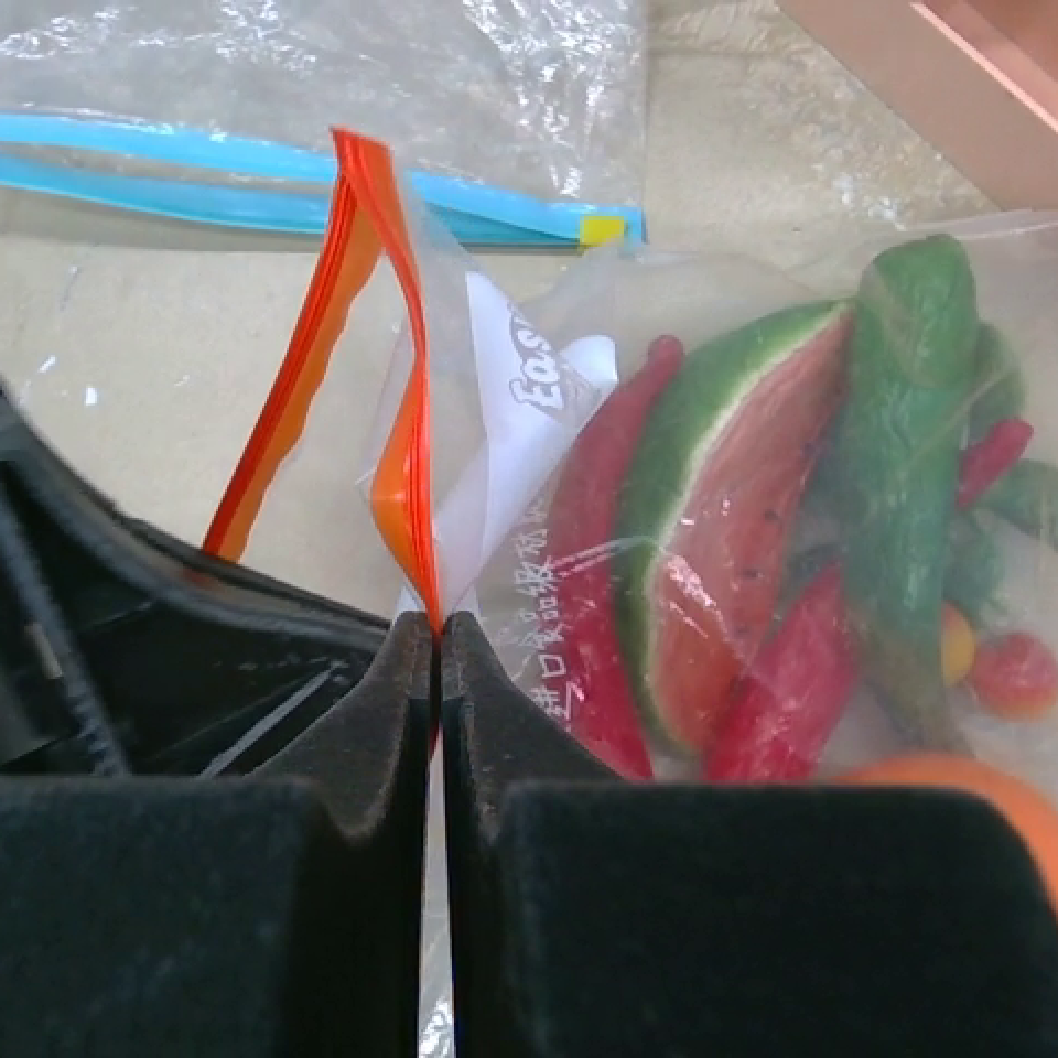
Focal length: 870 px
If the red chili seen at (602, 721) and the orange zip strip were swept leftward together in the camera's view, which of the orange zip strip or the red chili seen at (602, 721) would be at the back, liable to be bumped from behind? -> the red chili
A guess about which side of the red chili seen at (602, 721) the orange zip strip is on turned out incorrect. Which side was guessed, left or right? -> right
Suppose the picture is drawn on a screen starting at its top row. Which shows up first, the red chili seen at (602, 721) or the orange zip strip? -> the orange zip strip
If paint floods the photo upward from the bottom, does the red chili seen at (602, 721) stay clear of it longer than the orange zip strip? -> no
